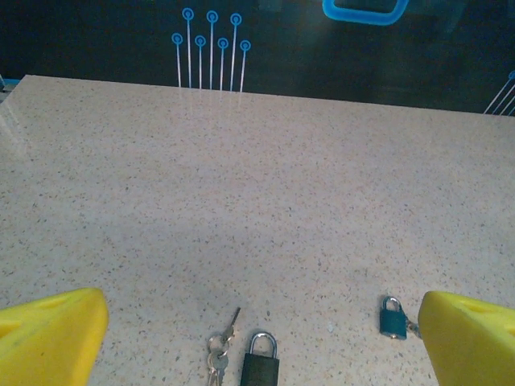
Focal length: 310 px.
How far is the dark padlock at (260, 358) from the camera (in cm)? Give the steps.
True size: about 3.1 cm
Endpoints: (244, 358), (278, 358)
Size in the image = 278 - 244 = 34 px
Depth = focal length * true size / size in the image = 310 * 3.1 / 34 = 28.3 cm
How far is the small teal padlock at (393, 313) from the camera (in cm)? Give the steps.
True size: about 4.5 cm
Endpoints: (393, 297), (393, 338)
Size in the image = 338 - 297 = 41 px
Depth = focal length * true size / size in the image = 310 * 4.5 / 41 = 34.0 cm
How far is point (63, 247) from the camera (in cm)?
33.7
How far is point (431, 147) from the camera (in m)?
0.539
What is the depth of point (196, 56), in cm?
52.8
